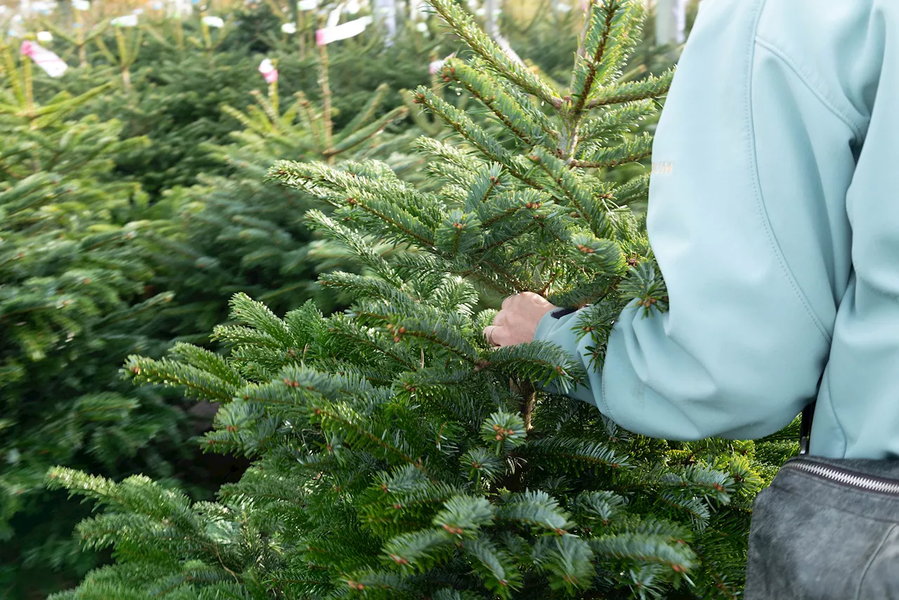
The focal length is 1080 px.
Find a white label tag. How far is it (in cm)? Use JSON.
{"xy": [342, 31], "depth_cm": 235.9}
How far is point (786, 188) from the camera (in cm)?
110.9
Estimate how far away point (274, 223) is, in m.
2.774
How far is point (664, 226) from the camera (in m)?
1.169
